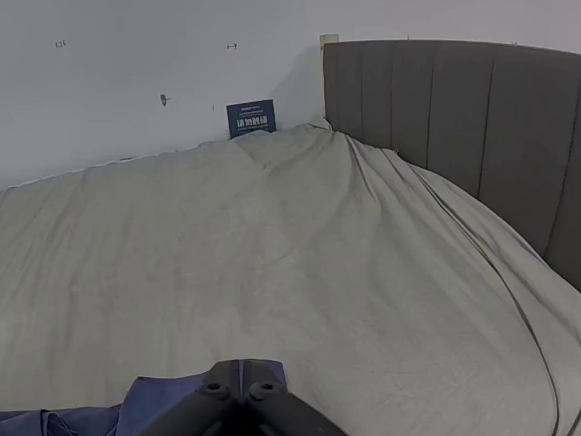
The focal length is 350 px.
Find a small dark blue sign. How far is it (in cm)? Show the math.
Position in the image: (249, 116)
Opposite edges: (228, 122), (274, 115)
Size in the image = sqrt((274 - 228)^2 + (122 - 115)^2) = 47 px
Physical size: about 17.6 cm
Depth = focal length * physical size / size in the image = 350 * 17.6 / 47 = 131.1 cm
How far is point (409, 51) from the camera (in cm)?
61.7
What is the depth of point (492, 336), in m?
0.321
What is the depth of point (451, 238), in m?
0.476
